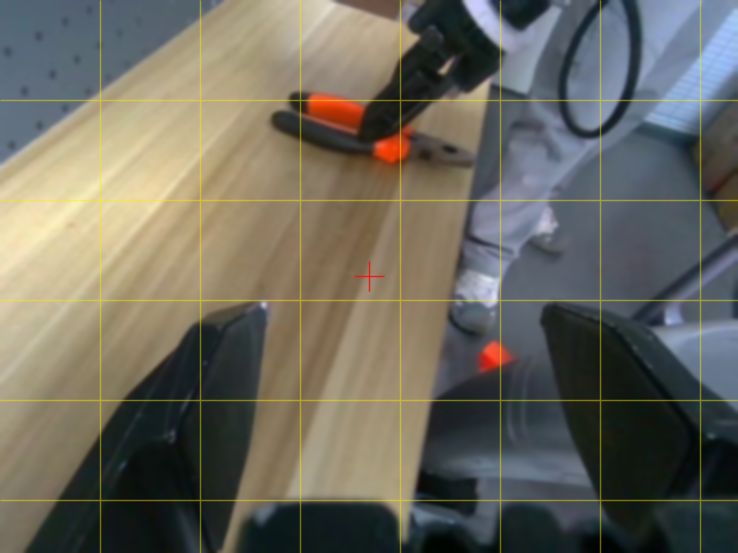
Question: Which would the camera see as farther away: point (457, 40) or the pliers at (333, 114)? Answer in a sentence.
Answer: It's the pliers at (333, 114).

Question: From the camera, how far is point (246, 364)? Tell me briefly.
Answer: Close to 3.5 inches.

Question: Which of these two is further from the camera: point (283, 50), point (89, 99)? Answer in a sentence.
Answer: Point (283, 50) is deeper.

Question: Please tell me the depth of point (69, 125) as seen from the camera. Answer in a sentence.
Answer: It's roughly 13.5 inches from the lens.

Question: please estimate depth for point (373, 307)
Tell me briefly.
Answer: Estimated at 11.4 inches.

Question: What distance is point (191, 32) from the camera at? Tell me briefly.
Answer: 18.2 inches.

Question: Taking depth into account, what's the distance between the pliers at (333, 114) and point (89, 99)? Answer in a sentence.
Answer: I get 7.8 inches.

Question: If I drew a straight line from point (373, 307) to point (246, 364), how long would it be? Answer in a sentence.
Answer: I get 8.0 inches.

